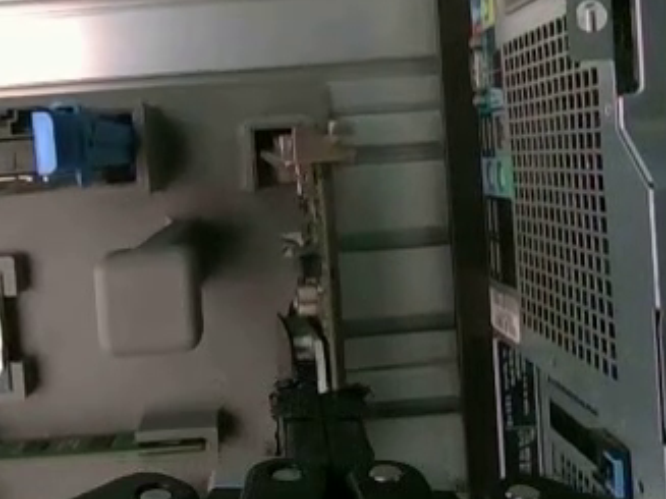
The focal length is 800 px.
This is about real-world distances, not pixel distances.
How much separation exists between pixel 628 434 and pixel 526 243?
9.1 centimetres

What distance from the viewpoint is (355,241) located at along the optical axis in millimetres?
372

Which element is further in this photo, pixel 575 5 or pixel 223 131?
pixel 223 131

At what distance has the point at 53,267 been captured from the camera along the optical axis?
354 millimetres

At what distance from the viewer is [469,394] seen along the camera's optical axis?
0.370 metres

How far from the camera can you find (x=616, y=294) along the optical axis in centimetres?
23.5

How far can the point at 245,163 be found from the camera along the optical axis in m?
0.326

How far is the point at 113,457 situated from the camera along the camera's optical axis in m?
0.340

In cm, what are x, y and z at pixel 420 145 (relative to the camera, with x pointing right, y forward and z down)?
(4.0, 36.9, -4.8)

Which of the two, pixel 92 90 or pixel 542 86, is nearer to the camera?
pixel 542 86

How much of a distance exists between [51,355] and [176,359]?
0.056m

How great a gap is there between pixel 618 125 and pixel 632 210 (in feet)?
0.079

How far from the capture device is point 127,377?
36.4 centimetres

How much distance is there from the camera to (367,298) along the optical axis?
0.376 metres

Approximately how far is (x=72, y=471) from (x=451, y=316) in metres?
0.187

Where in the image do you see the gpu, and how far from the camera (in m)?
(314,288), 0.299 m

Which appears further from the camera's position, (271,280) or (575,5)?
(271,280)

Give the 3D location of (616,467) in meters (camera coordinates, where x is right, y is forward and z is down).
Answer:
(0.081, 0.241, 0.062)
